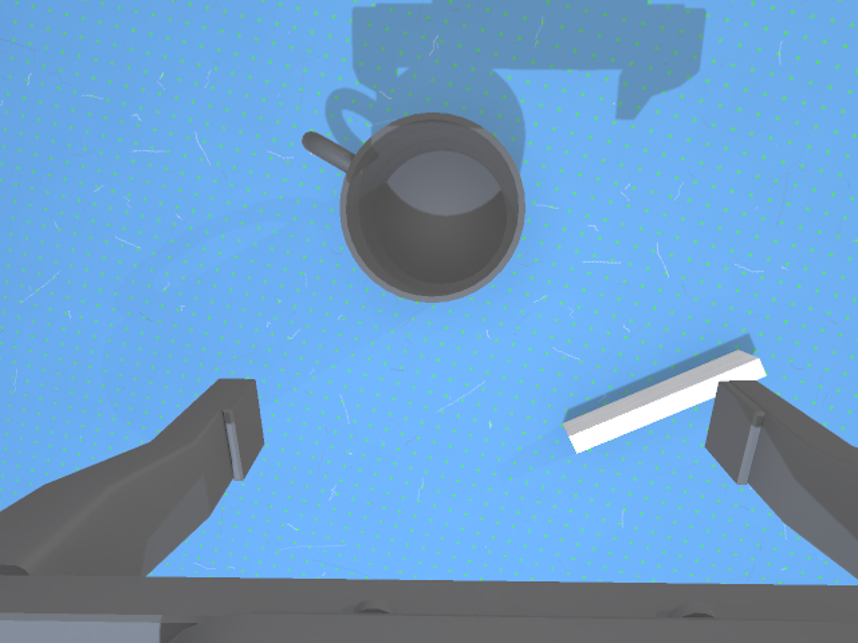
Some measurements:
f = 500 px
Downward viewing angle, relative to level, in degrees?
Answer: 80°
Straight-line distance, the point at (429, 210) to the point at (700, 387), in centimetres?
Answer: 18.9 centimeters
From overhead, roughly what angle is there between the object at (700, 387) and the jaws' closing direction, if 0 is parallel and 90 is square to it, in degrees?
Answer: 26°
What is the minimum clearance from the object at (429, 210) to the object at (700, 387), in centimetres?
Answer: 10.8 centimeters
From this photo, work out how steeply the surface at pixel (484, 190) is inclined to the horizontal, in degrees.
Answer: 0°
